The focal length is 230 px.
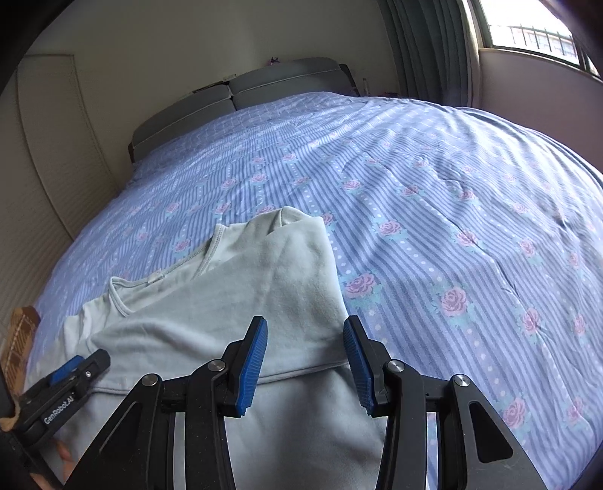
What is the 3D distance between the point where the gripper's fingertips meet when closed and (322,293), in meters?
0.024

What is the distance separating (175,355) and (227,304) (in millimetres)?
57

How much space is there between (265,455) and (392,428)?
8.4 cm

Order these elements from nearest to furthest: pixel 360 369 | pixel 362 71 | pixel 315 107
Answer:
pixel 360 369
pixel 315 107
pixel 362 71

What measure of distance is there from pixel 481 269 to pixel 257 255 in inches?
6.91

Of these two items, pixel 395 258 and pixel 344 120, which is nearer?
pixel 395 258

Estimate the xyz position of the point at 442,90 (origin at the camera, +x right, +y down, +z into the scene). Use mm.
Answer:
(1081, -1331, 1224)

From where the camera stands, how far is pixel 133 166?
4.390ft

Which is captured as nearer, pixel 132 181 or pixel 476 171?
pixel 476 171

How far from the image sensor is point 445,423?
0.052m

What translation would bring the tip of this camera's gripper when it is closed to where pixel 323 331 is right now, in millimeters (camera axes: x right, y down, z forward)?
(10, 5, 0)

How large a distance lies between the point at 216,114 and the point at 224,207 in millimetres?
1548

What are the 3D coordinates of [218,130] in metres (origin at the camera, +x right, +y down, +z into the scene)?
(-0.473, -0.702, 1.062)

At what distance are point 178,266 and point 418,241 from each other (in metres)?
0.226

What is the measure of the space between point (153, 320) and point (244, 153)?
41.5 cm

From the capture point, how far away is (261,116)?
1063 mm

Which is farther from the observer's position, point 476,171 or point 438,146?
point 438,146

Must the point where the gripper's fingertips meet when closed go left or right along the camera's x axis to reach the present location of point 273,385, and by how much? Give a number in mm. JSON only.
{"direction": "left", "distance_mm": 19}

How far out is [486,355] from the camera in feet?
0.322

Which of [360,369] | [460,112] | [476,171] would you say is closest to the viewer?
[360,369]

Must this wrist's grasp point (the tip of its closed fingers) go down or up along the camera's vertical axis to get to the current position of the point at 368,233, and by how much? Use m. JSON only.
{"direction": "up", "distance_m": 0.058}

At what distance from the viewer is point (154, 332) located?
15.6cm

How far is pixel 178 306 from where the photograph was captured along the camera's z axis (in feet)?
0.562

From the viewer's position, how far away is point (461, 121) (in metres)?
0.379

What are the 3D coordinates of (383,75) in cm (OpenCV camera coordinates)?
(74.3, -175.3, 160.5)

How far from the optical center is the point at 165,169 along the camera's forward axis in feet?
2.701

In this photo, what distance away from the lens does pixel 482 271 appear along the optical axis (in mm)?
133
